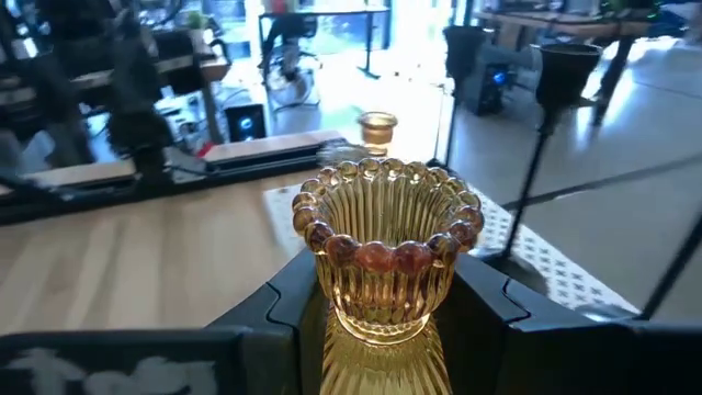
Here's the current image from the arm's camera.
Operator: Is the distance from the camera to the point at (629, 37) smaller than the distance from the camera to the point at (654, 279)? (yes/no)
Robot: No
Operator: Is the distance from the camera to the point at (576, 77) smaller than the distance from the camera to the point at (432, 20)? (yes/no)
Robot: Yes
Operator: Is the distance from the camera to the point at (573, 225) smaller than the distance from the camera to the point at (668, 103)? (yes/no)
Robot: Yes
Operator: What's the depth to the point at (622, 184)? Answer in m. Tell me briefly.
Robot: About 2.31 m from the camera.
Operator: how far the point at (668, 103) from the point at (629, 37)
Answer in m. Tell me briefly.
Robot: Estimated: 1.22 m.
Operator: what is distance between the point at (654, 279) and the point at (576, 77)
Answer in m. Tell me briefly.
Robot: Around 1.95 m, point to point.
